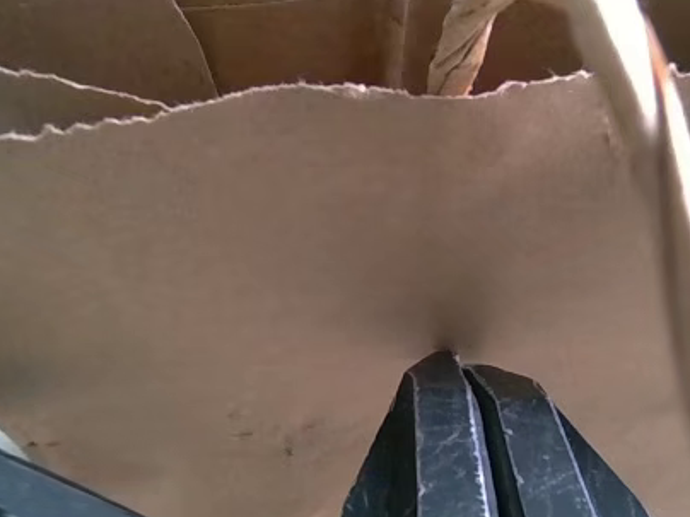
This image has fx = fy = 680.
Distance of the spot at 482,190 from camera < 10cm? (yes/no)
yes

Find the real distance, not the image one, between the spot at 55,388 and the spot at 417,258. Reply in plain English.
roughly 6.2cm

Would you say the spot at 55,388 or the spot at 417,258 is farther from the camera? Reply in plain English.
the spot at 55,388

